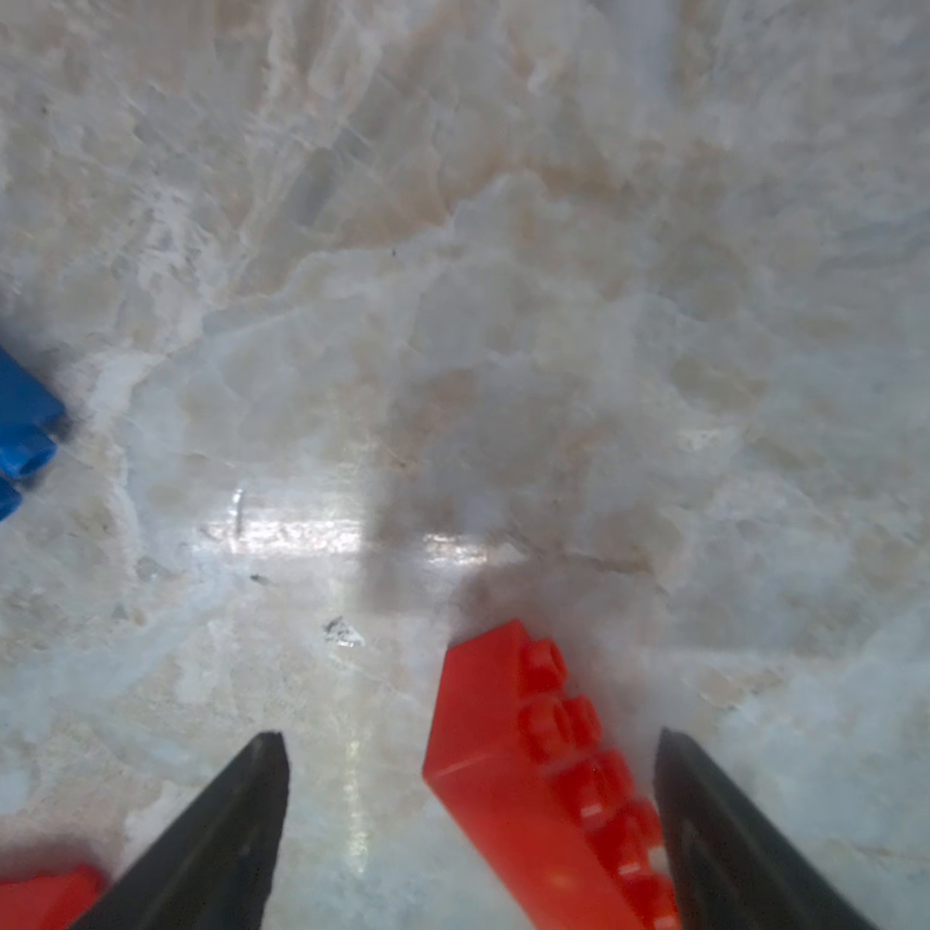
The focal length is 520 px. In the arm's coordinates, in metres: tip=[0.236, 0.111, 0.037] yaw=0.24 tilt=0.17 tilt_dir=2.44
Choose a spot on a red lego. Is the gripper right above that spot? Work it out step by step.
Red lego: at (518, 769)
Spot straight below the gripper: (467, 762)
Offset right in the picture ≈ 0.009 m
Offset up in the picture ≈ 0.002 m
Picture right, in the arm's axes = (cos(yaw), sin(yaw)) = (cos(0.24), sin(0.24)) = (0.971, 0.238)
Picture up, in the arm's axes = (-sin(yaw), cos(yaw)) = (-0.238, 0.971)
Move = offset right * picture right + offset up * picture up = 0.009 * (0.971, 0.238) + 0.002 * (-0.238, 0.971) = (0.008, 0.004) m
Goal = tip + move = (0.236, 0.111) + (0.008, 0.004) = (0.244, 0.115) m
Length of the move = sqrt(0.008^2 + 0.004^2) = 0.009 m
Lined up (within 0.02 m)? 0.009 < 0.02, so yes
